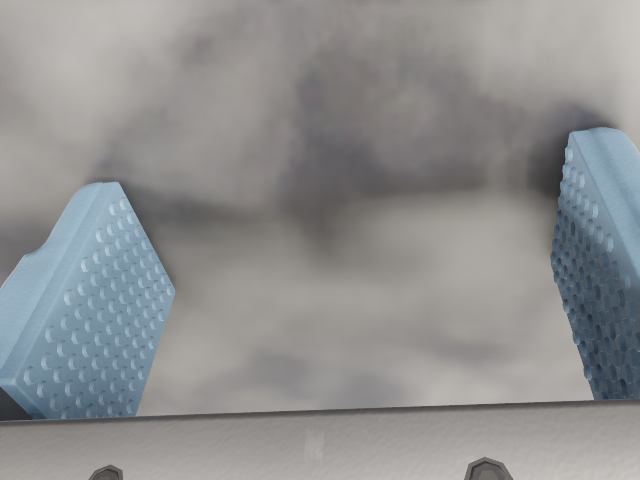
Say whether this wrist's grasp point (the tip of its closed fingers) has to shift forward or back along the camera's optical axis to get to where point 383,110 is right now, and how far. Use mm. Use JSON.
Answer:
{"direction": "back", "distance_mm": 21}

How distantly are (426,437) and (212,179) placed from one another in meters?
0.080

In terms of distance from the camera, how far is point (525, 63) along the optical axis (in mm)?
102

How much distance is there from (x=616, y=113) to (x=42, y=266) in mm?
113

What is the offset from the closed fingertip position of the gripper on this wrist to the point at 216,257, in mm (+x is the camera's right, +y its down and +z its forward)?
(-31, 8, 11)

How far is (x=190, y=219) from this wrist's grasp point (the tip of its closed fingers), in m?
0.036

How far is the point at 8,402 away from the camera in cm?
9.1

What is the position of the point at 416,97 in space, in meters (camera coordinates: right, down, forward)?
(0.018, -0.027, 0.108)

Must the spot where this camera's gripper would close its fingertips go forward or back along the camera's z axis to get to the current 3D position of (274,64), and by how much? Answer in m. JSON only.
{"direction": "back", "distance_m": 0.026}

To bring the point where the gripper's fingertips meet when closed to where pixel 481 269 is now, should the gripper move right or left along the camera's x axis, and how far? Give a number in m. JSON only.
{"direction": "right", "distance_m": 0.035}

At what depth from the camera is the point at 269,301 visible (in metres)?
0.153

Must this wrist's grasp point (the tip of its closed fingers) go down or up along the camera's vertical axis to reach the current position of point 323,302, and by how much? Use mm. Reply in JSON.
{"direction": "down", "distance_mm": 21}

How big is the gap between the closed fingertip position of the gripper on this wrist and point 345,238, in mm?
5

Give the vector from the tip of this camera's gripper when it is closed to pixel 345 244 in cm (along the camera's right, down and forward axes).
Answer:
(0.1, 0.5, 0.5)

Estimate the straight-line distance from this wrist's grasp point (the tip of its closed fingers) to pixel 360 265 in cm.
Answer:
1.5

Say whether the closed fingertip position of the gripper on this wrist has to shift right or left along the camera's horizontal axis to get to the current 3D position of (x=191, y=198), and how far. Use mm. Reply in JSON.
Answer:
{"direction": "left", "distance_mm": 34}

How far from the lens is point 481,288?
0.144 m

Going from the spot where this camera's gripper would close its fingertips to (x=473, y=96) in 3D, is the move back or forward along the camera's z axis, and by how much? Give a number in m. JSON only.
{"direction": "back", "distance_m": 0.024}

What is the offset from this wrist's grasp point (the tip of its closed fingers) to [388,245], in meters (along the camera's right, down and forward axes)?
(0.011, 0.005, 0.004)

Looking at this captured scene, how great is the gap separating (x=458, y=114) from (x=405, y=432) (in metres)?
0.067
